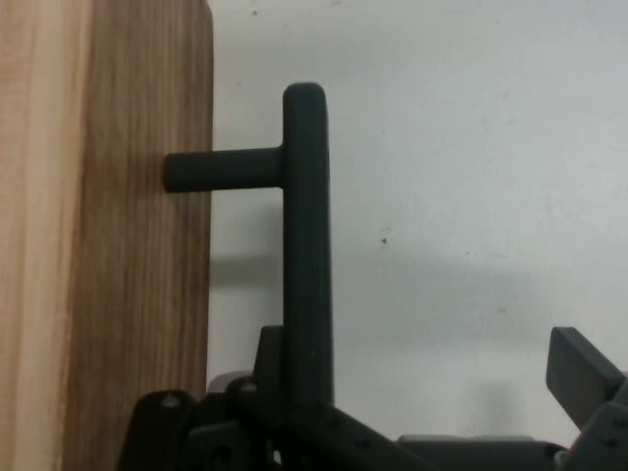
Taking the spot at (345,427) as the reference, the spot at (340,390) is farther away by 14.0 cm.
A string stretched from the spot at (562,290) to the spot at (345,427) would measure 16.8 cm.
The vector from the spot at (340,390) to the spot at (387,88) has a length of 13.8 cm.
The estimated depth of the spot at (527,261) from the camera is 24.9 cm.
From where the picture was taken, the spot at (489,432) is about 23.5 cm away.
In this image, the depth of the spot at (226,415) is roughly 12.8 cm.
